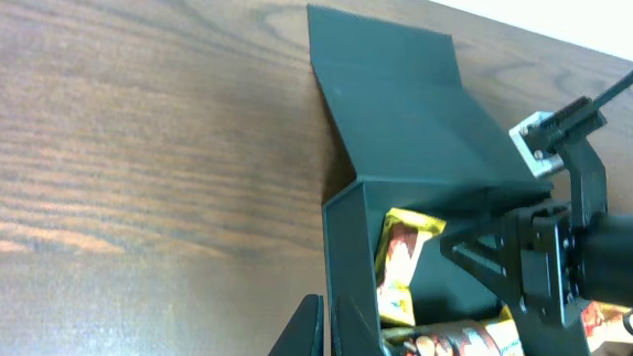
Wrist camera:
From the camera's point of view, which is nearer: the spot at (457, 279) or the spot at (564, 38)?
the spot at (457, 279)
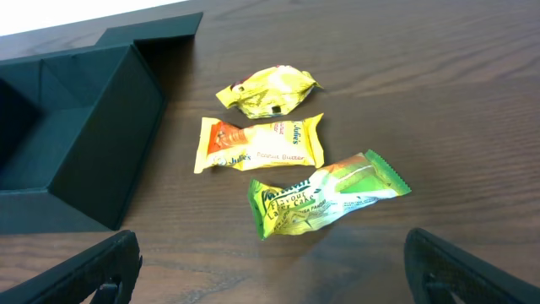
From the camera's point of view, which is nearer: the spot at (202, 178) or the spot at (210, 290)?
the spot at (210, 290)
